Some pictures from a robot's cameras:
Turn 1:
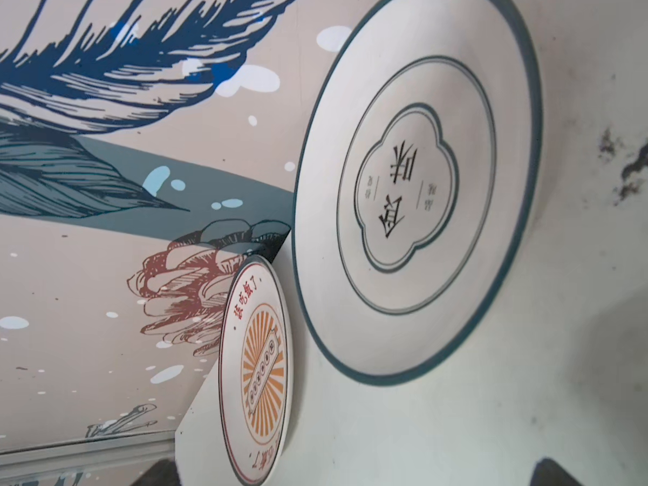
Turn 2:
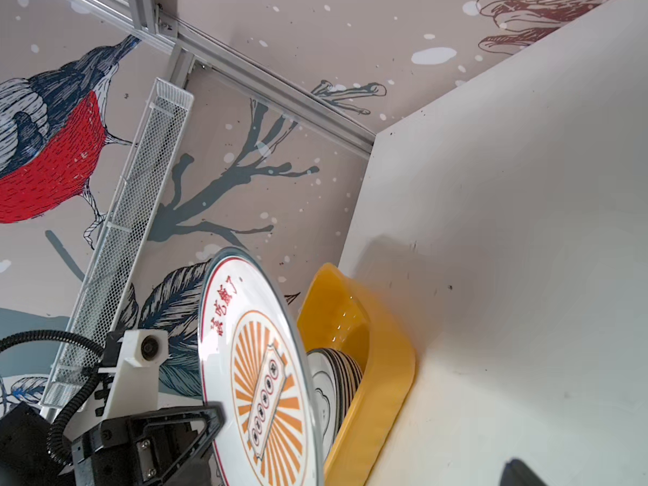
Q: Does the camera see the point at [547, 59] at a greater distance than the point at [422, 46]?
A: No.
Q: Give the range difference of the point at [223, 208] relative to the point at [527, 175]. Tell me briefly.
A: It's 0.359 meters farther away.
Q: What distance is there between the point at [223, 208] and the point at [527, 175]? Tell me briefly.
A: Somewhere around 0.513 meters.
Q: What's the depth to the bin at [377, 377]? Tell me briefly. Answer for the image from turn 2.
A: It's about 0.345 meters away.
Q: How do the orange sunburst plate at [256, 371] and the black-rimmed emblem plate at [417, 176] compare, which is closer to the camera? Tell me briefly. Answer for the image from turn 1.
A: Going with the black-rimmed emblem plate.
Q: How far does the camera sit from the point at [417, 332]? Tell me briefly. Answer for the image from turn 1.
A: Somewhere near 0.159 meters.
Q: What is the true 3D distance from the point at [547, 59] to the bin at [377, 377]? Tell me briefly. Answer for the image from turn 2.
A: Around 0.337 meters.
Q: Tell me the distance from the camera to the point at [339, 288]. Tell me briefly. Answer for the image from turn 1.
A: The camera is 0.220 meters from the point at [339, 288].
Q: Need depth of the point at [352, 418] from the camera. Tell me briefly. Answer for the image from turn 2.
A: I'd say 0.341 meters.
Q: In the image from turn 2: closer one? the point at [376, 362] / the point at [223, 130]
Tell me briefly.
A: The point at [376, 362] is nearer the lens.
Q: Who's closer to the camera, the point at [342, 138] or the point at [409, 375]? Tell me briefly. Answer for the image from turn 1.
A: That would be the point at [409, 375].
